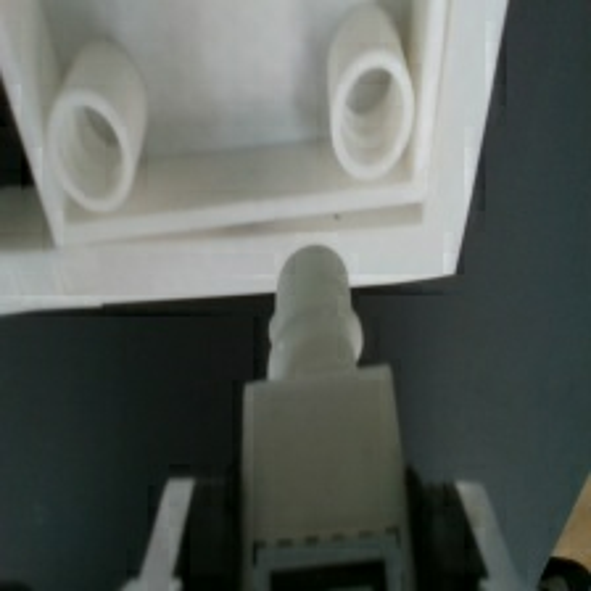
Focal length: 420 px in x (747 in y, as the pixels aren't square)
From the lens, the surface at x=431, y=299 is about 0.25 metres away.
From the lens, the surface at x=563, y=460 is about 0.32 metres away.
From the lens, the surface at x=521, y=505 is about 0.34 metres away.
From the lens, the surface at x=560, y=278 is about 0.25 metres away.
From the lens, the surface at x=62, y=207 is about 0.18 metres away.
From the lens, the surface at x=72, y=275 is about 0.20 metres away.
